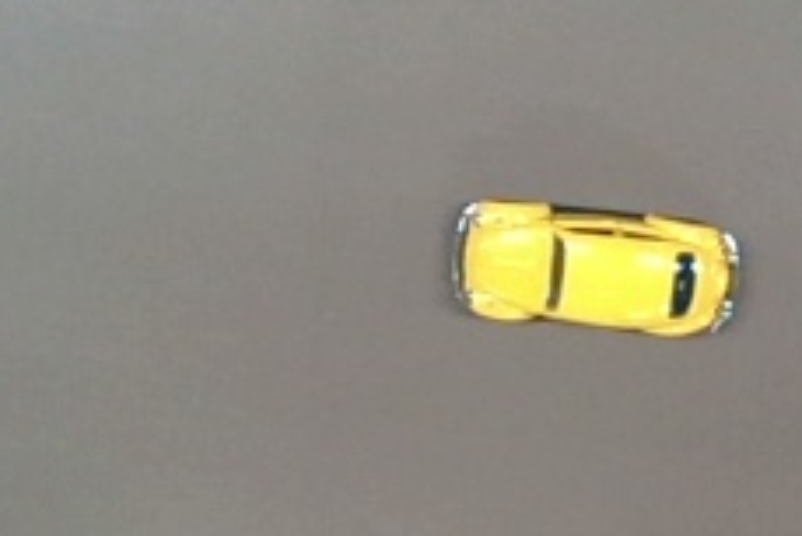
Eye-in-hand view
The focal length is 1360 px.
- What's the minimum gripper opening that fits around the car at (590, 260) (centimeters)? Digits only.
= 4.4
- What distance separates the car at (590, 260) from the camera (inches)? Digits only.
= 20.6
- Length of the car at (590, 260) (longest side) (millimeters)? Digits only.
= 111
